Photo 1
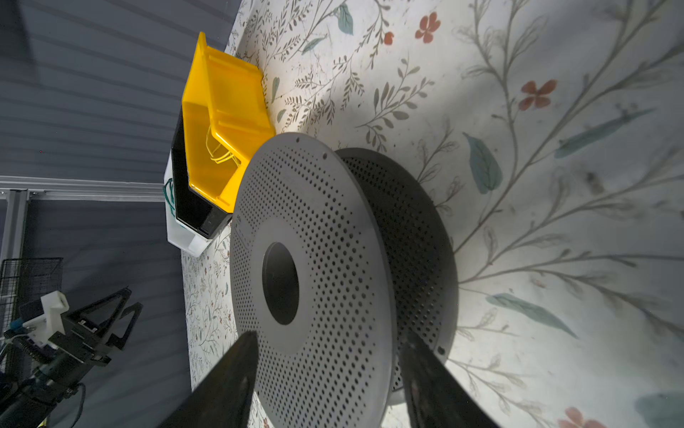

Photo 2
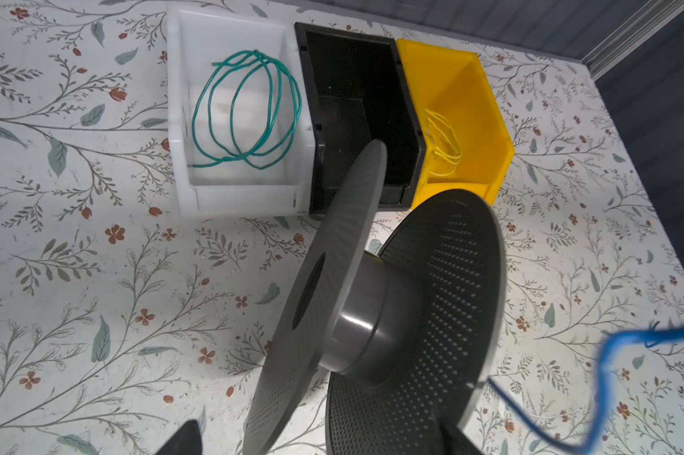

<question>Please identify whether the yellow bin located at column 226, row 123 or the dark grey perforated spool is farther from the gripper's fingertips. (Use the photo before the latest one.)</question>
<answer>the yellow bin</answer>
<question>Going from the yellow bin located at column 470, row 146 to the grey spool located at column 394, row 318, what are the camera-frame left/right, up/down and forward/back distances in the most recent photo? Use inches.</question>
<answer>left 6.3 inches / down 6.8 inches / back 9.2 inches</answer>
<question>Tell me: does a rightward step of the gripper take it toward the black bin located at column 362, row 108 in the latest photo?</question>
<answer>yes</answer>
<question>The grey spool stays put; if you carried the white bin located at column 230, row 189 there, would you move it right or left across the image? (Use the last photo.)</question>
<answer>right</answer>
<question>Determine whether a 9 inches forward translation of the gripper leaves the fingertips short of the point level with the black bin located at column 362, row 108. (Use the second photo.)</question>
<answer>yes</answer>
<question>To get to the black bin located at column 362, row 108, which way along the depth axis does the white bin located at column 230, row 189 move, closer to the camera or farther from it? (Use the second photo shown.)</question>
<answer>farther</answer>
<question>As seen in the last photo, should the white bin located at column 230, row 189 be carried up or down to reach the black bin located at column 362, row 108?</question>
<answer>up</answer>
